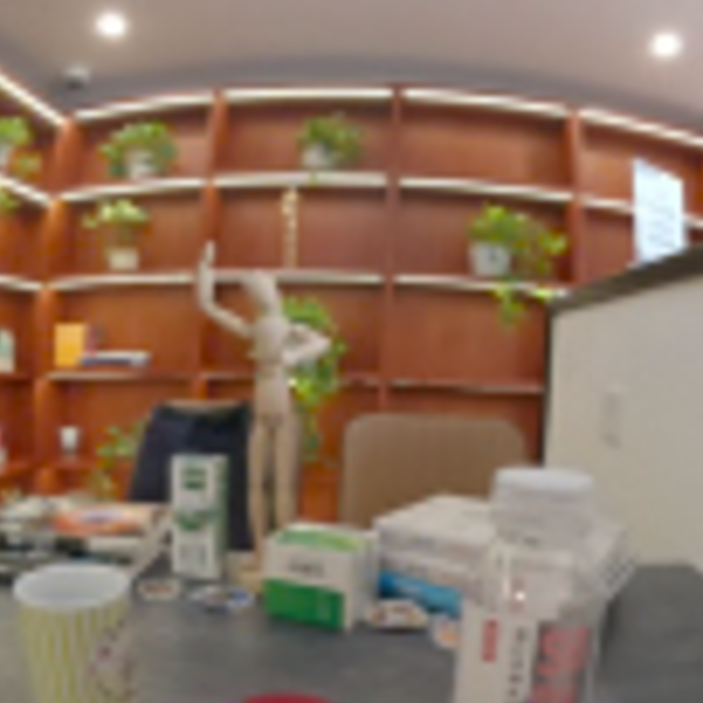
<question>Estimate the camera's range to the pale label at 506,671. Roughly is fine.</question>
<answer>19 cm</answer>
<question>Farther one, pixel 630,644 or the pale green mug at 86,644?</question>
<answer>pixel 630,644</answer>
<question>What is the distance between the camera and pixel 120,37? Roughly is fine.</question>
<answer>223 cm</answer>
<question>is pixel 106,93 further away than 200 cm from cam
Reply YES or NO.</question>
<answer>YES</answer>
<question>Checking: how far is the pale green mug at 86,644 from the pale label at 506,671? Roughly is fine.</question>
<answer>25 cm</answer>
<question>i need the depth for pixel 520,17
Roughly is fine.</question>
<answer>206 cm</answer>
